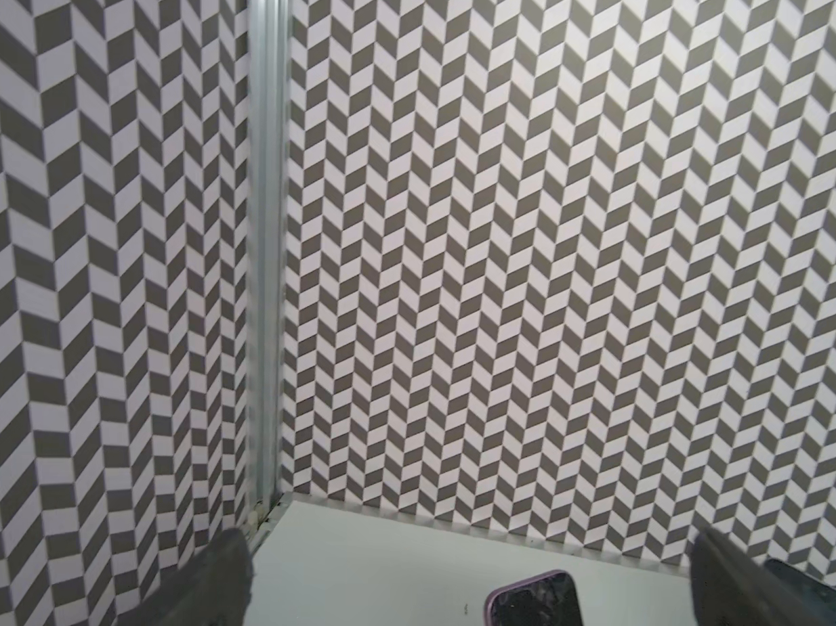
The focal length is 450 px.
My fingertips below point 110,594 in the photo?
no
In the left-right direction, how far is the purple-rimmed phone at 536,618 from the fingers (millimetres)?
right: 56
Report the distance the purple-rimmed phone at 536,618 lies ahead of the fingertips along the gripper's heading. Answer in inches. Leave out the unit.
4.4
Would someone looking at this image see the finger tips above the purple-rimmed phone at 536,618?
yes
